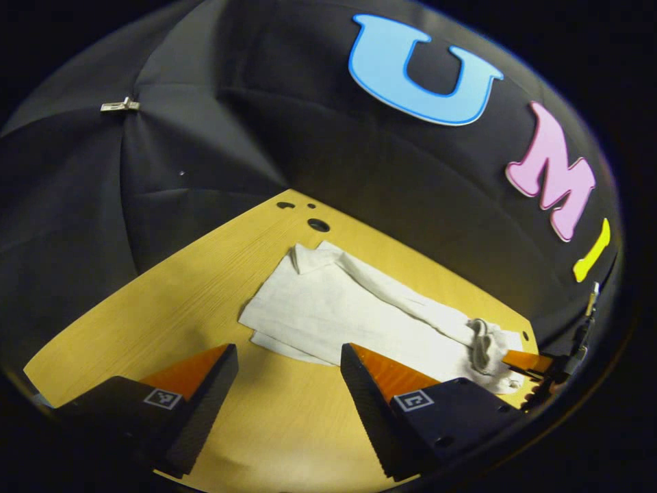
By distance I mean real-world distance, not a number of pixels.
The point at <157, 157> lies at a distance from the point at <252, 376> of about 23.3 inches.
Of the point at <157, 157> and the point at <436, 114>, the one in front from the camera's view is the point at <436, 114>.
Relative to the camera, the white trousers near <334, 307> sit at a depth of 11.9 inches.
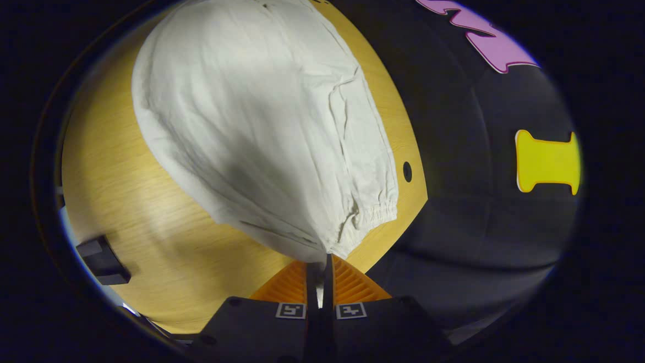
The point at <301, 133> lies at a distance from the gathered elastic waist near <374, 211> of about 7.1 inches.
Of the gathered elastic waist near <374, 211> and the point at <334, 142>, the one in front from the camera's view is the point at <334, 142>.
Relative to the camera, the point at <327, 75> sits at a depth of 9.6 inches.
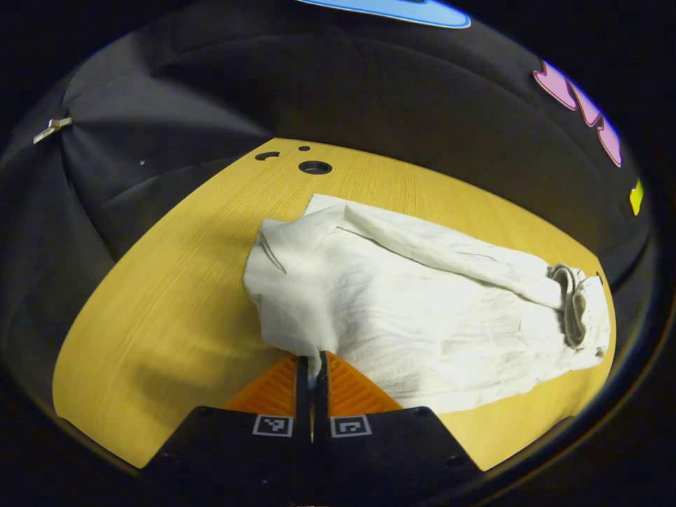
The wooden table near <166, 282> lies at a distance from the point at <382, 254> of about 8.1 inches.
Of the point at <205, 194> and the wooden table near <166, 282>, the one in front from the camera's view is the wooden table near <166, 282>.
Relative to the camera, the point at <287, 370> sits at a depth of 4.3 inches.
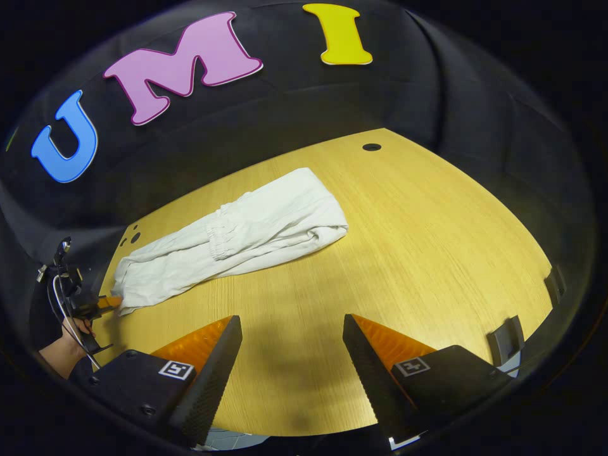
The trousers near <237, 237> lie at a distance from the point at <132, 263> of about 17.3 inches.
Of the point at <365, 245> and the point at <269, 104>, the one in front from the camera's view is the point at <365, 245>.
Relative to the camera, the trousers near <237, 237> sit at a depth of 14.4 inches.
